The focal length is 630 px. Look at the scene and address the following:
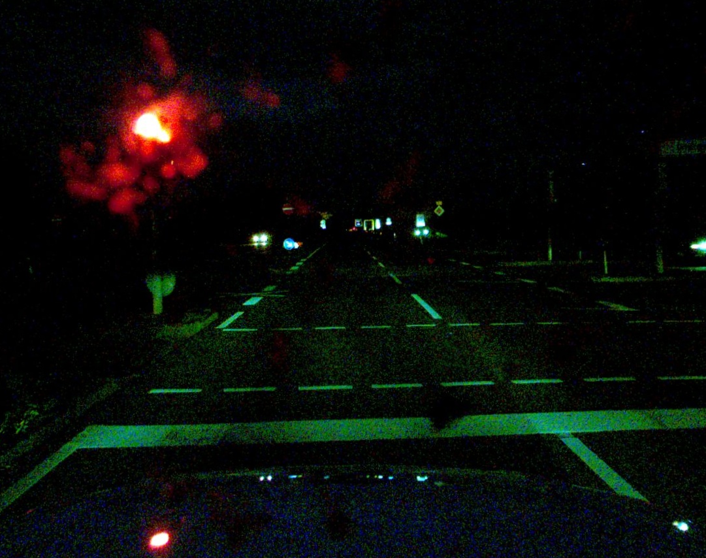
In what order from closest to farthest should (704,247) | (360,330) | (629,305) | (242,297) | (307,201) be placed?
(360,330)
(629,305)
(242,297)
(704,247)
(307,201)

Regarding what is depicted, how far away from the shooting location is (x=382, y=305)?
496 inches

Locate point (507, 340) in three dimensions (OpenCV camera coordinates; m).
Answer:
(2.00, 0.79, 8.50)

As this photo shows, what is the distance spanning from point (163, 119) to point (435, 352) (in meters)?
6.12

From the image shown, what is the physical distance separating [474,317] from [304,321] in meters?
2.87

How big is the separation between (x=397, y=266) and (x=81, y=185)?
20.2 meters

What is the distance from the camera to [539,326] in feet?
32.3

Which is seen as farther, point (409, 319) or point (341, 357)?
point (409, 319)

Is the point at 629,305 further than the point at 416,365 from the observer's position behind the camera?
Yes

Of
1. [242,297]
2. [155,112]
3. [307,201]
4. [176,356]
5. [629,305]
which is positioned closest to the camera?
[176,356]

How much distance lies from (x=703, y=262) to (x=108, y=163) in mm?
29404

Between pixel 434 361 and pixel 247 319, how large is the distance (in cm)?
453

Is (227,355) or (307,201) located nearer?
(227,355)

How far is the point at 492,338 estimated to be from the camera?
869 centimetres

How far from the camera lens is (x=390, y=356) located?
771 cm

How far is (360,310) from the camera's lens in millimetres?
11955

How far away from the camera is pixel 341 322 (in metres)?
10.6

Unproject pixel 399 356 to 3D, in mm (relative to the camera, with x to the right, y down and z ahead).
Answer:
(537, 895, 7629)

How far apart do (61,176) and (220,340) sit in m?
30.1

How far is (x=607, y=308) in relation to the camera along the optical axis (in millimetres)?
11786

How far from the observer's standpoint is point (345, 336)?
9.02m

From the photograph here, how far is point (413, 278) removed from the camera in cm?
1948

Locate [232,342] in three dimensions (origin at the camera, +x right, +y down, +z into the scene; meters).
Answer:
(-1.67, 0.85, 8.71)
